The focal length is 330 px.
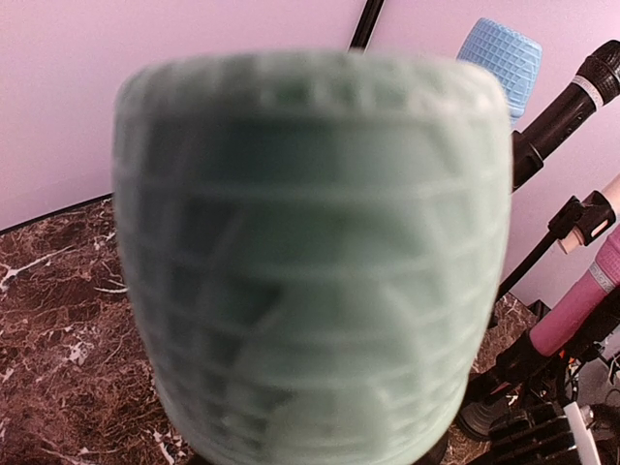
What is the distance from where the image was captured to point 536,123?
23.1 cm

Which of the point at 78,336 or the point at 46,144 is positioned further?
the point at 46,144

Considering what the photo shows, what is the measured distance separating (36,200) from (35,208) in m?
0.018

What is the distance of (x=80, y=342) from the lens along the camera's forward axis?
30.7cm

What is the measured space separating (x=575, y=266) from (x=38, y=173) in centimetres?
106.3

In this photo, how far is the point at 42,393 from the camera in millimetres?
245

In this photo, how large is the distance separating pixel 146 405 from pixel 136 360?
0.290 m

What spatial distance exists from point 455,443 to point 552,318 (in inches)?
8.92

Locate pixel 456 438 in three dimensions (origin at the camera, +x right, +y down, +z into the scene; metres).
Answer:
(0.202, 0.267, 0.345)

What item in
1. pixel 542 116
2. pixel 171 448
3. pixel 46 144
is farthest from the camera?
pixel 46 144

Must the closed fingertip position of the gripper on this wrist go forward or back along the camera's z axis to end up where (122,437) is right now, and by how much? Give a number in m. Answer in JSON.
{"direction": "back", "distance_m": 0.026}

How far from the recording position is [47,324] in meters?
0.304

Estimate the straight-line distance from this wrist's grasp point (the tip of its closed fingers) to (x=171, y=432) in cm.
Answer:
26.6

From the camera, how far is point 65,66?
33.2cm

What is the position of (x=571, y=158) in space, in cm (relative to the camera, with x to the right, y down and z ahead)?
(56.7, -15.9, 52.8)

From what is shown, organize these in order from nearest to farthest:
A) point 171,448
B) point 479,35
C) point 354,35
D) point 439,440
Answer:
point 479,35, point 171,448, point 439,440, point 354,35

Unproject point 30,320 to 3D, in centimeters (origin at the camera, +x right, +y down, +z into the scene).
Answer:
(-32.4, 10.3, 29.6)

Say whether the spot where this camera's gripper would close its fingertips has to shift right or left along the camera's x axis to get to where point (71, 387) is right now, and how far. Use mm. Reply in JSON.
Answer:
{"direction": "left", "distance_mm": 245}

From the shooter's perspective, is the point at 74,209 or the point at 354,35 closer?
the point at 74,209

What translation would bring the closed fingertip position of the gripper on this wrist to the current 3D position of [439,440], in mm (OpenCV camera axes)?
(167, 200, 238)

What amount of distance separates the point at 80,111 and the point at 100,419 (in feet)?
1.349

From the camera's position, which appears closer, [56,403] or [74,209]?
[56,403]

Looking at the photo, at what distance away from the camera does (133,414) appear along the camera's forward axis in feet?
0.241

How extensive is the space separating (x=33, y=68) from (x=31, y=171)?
0.158m

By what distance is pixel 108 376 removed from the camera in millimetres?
293

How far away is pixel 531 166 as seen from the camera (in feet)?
0.778

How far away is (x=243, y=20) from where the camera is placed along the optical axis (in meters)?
0.503
